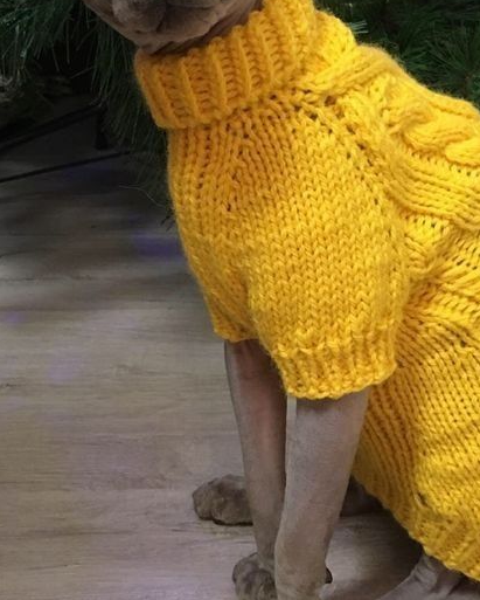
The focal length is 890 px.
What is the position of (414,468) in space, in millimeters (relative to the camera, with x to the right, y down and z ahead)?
(118, 113, 608)

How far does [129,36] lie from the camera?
504 millimetres

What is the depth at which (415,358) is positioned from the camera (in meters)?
0.57

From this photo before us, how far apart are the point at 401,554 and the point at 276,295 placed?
32 centimetres

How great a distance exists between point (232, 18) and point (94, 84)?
648mm

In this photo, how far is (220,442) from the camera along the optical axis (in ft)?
2.89

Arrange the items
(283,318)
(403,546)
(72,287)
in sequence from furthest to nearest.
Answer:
(72,287), (403,546), (283,318)

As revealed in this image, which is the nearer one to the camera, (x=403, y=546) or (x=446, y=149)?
(x=446, y=149)

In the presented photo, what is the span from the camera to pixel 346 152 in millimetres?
508

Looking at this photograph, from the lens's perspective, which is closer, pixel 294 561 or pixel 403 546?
pixel 294 561

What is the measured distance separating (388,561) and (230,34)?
45 centimetres

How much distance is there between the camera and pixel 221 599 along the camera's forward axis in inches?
27.5

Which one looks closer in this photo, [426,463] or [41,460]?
[426,463]

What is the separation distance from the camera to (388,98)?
1.75 ft

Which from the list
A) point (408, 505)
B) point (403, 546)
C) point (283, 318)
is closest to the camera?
point (283, 318)

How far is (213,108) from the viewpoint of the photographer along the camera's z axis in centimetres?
51

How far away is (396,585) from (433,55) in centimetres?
59

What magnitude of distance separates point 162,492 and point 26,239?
2.17ft

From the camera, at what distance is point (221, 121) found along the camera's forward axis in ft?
1.70

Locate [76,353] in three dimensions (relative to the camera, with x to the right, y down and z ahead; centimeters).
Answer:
(-19, 6, 104)

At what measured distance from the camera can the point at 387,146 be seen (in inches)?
20.3

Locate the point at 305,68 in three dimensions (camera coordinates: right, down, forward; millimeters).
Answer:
(39, -137, 515)

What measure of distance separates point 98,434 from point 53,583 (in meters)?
0.20
